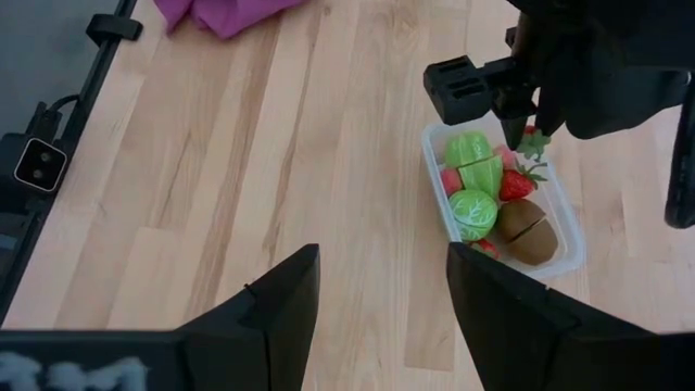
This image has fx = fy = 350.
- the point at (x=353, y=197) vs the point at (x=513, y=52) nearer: The point at (x=513, y=52).
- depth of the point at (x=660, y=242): 0.383 meters.
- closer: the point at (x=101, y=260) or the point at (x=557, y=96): The point at (x=557, y=96).
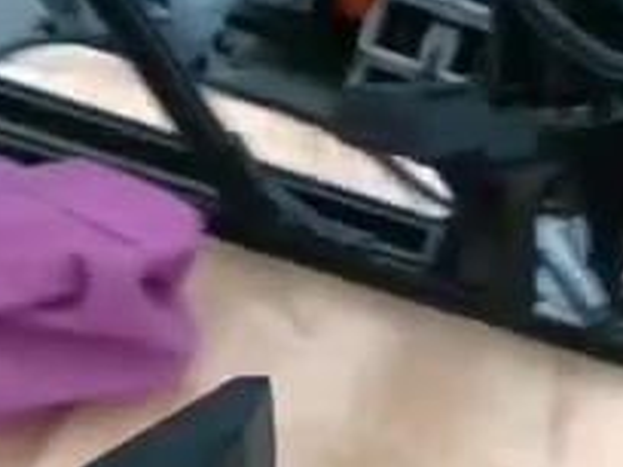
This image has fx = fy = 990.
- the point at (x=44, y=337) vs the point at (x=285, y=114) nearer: The point at (x=44, y=337).
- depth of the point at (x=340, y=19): 2.604 meters.
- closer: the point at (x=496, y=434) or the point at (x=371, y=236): The point at (x=496, y=434).
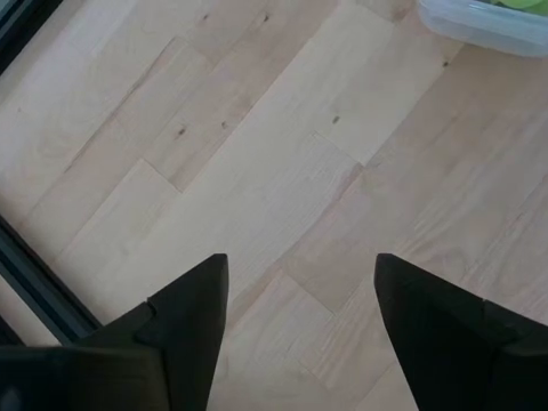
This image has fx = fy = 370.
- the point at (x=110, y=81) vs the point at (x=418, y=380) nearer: The point at (x=418, y=380).
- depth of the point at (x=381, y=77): 0.266 meters.
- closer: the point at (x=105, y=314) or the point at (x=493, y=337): The point at (x=493, y=337).
